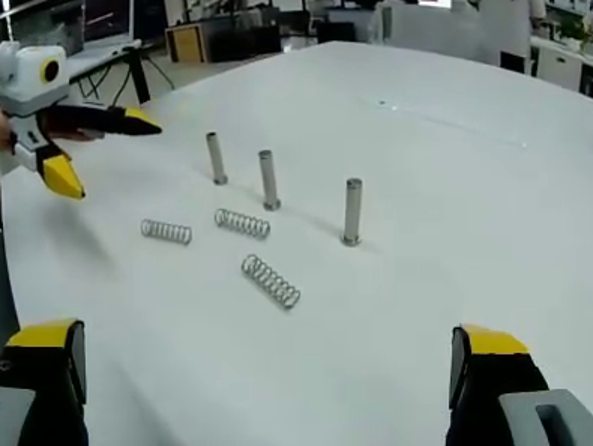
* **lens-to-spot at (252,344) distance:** 19.5 cm.
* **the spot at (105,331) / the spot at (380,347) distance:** 19.4 cm.
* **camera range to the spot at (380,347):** 18.8 cm.
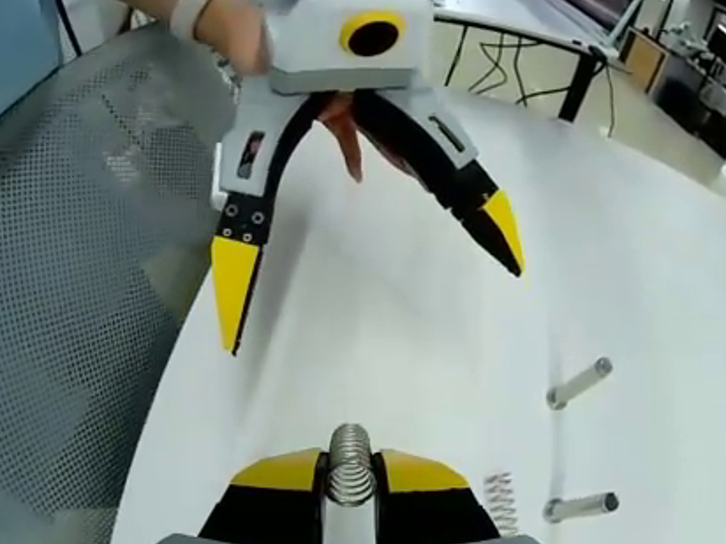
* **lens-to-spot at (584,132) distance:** 48.2 cm.
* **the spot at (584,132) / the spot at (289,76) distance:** 51.9 cm.
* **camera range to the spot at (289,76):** 15.1 cm.
